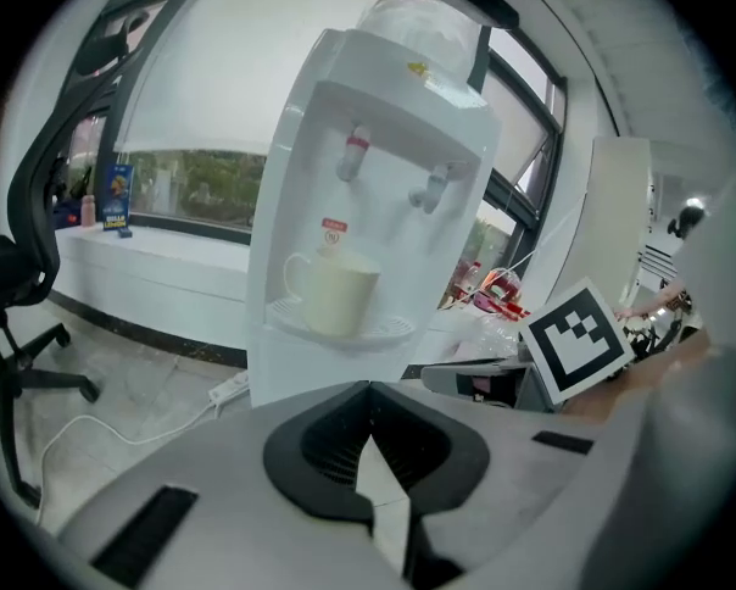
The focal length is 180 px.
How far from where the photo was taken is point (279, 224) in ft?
0.66

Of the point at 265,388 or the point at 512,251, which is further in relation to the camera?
the point at 512,251

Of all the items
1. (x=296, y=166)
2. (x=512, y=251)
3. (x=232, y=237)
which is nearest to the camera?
(x=296, y=166)

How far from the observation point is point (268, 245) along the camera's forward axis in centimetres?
20.2

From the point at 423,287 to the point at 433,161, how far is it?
19.7 centimetres

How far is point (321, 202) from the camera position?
22.3cm

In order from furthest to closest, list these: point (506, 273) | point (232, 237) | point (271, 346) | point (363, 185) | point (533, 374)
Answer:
1. point (506, 273)
2. point (232, 237)
3. point (271, 346)
4. point (363, 185)
5. point (533, 374)

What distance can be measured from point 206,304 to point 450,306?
2.965 feet

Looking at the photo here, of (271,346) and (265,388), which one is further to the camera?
(265,388)

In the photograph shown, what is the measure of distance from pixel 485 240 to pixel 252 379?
4.543ft

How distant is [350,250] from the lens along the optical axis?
0.26 meters

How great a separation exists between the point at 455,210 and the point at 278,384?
1.375ft

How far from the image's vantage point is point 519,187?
1.01 metres

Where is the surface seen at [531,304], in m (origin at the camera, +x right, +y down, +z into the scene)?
(1.089, 0.066, 0.986)

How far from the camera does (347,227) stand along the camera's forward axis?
0.805 feet

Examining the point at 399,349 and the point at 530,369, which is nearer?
the point at 530,369

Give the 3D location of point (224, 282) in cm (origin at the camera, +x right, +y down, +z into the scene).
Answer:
(-41.6, -3.6, 45.7)

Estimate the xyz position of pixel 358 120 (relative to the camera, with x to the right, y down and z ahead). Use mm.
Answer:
(-12, -224, 181)

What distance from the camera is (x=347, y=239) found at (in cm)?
25.2

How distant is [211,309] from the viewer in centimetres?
47.4

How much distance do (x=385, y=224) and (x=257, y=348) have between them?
0.887 feet

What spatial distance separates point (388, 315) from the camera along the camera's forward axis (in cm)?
31.9

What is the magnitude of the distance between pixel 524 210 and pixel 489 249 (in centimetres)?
36.0
